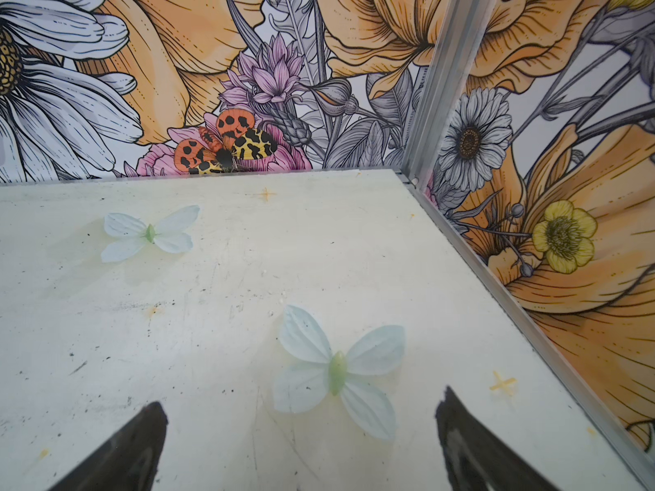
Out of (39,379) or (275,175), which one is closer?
(39,379)

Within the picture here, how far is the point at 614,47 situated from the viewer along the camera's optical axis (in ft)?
0.807

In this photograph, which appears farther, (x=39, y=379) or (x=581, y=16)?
(x=581, y=16)

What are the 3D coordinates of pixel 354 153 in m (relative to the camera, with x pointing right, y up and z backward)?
(0.041, 0.140, -0.464)

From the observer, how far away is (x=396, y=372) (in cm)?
20.8

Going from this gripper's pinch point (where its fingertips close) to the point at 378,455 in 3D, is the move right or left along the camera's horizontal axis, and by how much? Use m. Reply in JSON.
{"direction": "right", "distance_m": 0.041}

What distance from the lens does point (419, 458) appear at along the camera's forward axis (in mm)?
171

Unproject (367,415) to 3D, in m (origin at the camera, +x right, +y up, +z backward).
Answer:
(0.026, -0.107, -0.184)

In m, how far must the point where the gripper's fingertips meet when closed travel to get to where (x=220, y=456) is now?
0.107

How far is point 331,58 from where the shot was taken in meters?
0.372

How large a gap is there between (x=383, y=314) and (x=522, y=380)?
0.108m

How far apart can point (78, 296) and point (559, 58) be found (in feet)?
1.581

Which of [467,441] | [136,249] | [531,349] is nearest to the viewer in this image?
[467,441]

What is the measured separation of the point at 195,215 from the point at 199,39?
0.637 ft

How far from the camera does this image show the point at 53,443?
0.485ft

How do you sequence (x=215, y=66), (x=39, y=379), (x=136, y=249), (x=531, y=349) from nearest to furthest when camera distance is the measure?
(x=39, y=379), (x=531, y=349), (x=136, y=249), (x=215, y=66)

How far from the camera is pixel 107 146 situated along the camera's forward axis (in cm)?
36.0

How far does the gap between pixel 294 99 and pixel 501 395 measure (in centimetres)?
38.5

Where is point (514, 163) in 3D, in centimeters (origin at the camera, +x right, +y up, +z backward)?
(20.5, 8.4, -33.2)

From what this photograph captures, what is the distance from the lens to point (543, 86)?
0.978 ft

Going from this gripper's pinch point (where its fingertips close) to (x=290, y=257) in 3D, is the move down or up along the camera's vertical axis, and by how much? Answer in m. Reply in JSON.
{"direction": "up", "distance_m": 0.042}

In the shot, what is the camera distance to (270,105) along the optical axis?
15.15 inches

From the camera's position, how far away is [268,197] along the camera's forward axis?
355 mm

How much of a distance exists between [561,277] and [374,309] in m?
0.191

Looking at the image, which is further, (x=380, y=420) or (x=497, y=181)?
(x=497, y=181)

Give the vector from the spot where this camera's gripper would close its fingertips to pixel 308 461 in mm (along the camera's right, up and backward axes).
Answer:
(-2, -68, -69)

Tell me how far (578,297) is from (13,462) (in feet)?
1.454
